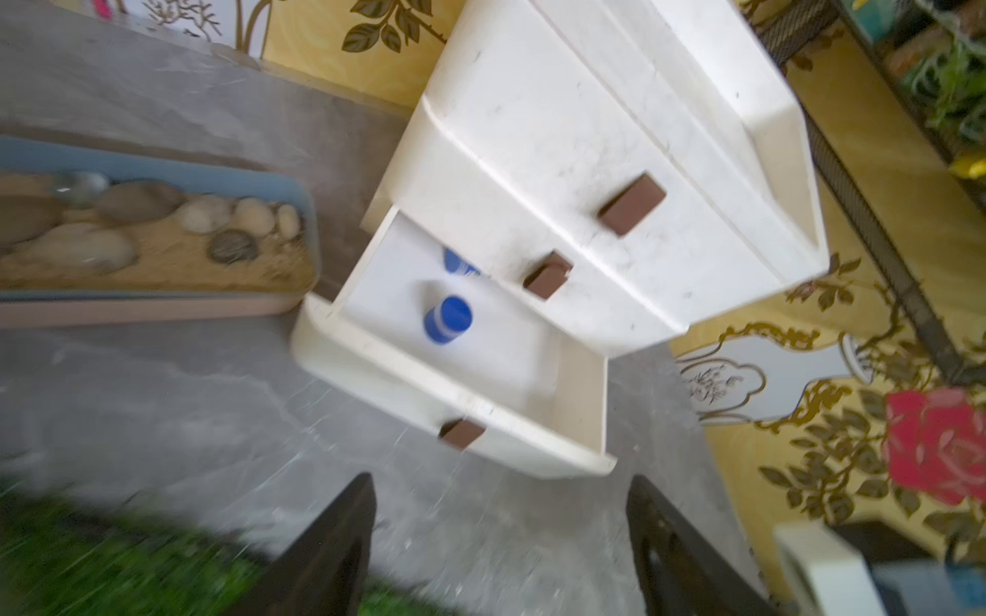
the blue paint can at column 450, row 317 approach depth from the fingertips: 19.9 centimetres
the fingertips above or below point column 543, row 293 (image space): Below
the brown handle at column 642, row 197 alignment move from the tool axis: Right 8.4 centimetres, up 4.7 centimetres
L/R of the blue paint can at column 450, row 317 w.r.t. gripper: Left
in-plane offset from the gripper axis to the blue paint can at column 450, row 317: Left 4.0 centimetres, down 6.1 centimetres
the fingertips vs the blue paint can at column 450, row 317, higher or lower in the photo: Lower
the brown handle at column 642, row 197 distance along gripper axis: 13.8 centimetres
